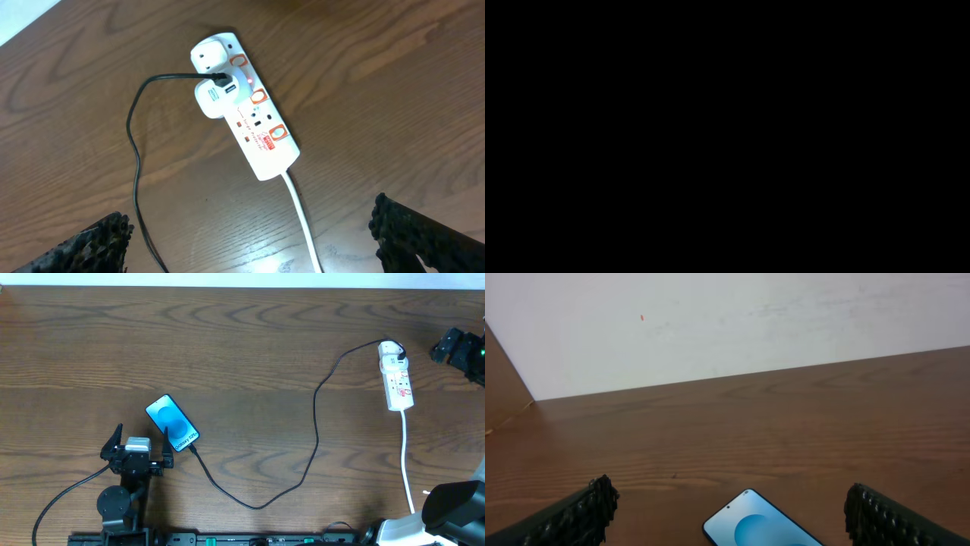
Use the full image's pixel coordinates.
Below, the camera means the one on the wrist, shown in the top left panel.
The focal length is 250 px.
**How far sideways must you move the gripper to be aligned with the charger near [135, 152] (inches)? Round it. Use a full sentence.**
The off-center distance of the charger near [135, 152] from the gripper centerline is 7 in to the left.

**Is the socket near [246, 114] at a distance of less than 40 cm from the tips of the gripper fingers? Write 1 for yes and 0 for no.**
1

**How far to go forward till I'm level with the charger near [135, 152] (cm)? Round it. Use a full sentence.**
The gripper's remaining advance to be level with the charger near [135, 152] is 27 cm.

